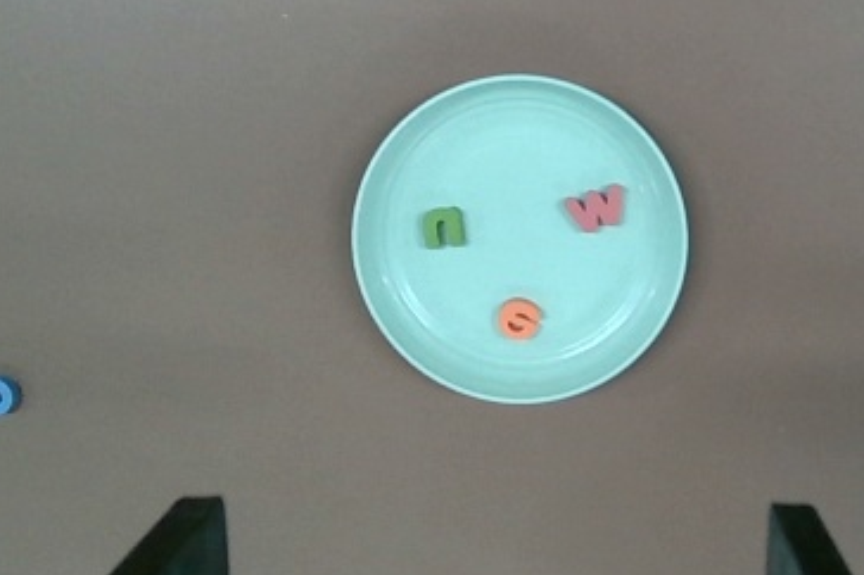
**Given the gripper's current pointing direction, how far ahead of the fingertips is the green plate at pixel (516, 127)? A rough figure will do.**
0.39 metres

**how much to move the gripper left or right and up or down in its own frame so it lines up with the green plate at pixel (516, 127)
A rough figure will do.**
0.02 metres left and 0.05 metres up

